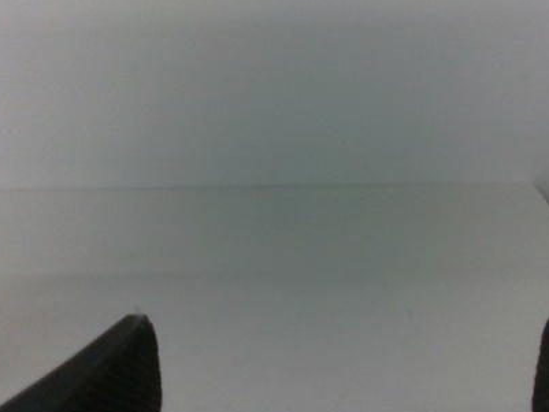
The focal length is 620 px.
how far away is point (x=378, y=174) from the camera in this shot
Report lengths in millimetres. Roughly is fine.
640 millimetres
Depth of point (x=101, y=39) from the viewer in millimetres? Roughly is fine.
595 millimetres
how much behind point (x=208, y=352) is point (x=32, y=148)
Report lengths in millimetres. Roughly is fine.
246 millimetres
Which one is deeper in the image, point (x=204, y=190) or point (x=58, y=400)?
Point (x=204, y=190)
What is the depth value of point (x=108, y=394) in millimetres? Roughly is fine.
93 millimetres
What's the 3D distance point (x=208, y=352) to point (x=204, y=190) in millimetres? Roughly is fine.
235 millimetres
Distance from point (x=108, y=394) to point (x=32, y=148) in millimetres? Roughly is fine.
613 millimetres
